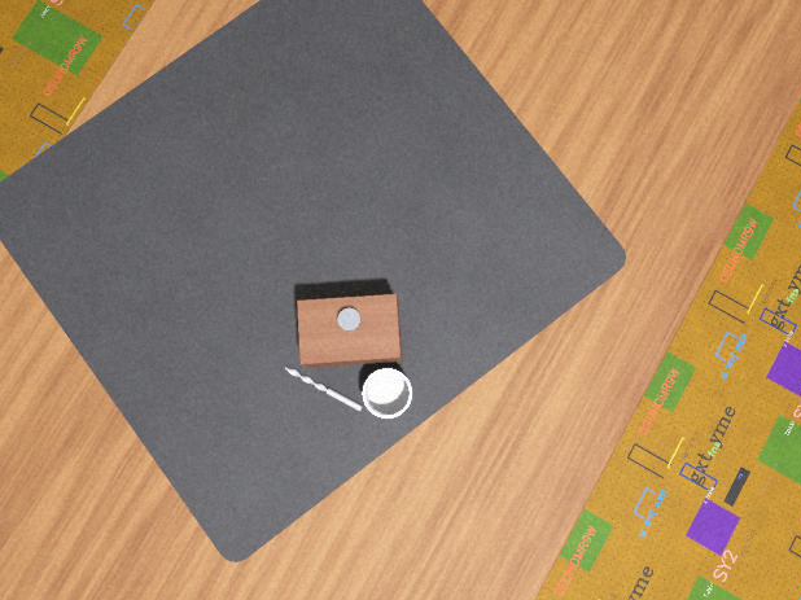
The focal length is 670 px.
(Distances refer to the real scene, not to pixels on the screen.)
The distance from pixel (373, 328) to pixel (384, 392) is 7.1cm.
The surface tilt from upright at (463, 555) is 90 deg.
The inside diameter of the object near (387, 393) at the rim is 3.4cm.
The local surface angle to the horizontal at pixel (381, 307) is 0 deg.
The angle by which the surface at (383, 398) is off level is 0 deg.
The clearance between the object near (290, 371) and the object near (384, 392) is 0.5cm.
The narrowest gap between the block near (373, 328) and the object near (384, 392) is 0.6cm.
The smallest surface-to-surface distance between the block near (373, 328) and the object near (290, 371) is 0.8cm.
